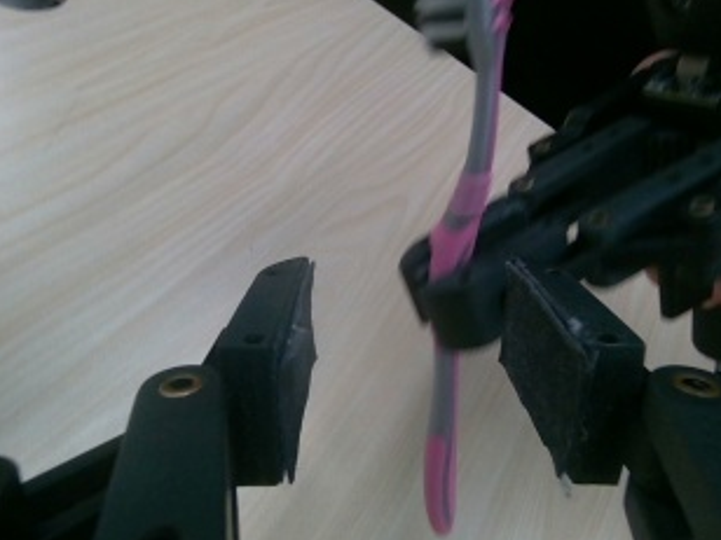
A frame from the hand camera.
Ranking pixel x=186, y=288 and the toothbrush at x=467, y=206 by distance from the camera, which comes out farther?
Answer: Pixel x=186, y=288
From the viewpoint of this shot, is pixel x=588, y=475 under 20 cm away? (yes/no)
Answer: Yes
Estimate the extra distance from the camera to pixel x=317, y=475 compared with pixel x=654, y=213.
Answer: Around 9.3 cm
Estimate the distance from the camera to pixel x=300, y=183.
Answer: Around 31.5 cm
So how far away from us is pixel x=413, y=499 in this picture?
Answer: Around 23.1 cm
